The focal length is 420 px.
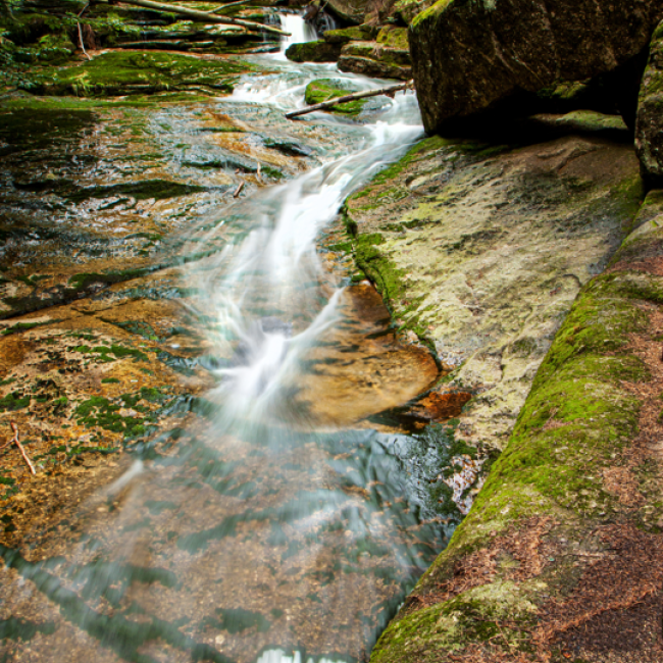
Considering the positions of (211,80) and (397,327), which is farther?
(211,80)

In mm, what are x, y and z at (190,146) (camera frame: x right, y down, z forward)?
(-2721, -3566, 8148)

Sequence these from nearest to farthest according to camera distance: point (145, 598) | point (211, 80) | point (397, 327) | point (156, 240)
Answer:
point (145, 598)
point (397, 327)
point (156, 240)
point (211, 80)

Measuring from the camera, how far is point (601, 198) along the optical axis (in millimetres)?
4582

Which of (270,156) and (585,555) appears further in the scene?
(270,156)

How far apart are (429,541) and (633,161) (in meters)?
4.84

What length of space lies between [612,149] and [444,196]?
2.03 metres

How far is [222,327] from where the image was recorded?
4.66 meters

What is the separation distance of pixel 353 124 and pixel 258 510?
10005 millimetres

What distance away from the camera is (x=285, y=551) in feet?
7.85

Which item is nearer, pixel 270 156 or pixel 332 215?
pixel 332 215

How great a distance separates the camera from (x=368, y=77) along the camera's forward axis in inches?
547

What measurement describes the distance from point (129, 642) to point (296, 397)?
200cm

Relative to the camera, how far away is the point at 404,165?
7164mm

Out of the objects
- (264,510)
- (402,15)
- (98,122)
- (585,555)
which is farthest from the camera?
(402,15)

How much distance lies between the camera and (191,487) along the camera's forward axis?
2770 millimetres

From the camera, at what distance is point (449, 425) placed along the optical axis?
10.1 feet

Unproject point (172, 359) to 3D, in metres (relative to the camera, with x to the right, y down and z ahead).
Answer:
(-1.48, 0.26, 3.94)

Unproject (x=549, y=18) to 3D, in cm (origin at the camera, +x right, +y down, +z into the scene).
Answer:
(234, -336, 455)

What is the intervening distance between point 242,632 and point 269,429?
1455mm

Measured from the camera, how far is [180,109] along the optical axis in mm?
9766

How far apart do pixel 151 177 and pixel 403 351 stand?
5.70 metres

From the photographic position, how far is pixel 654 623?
1.18m
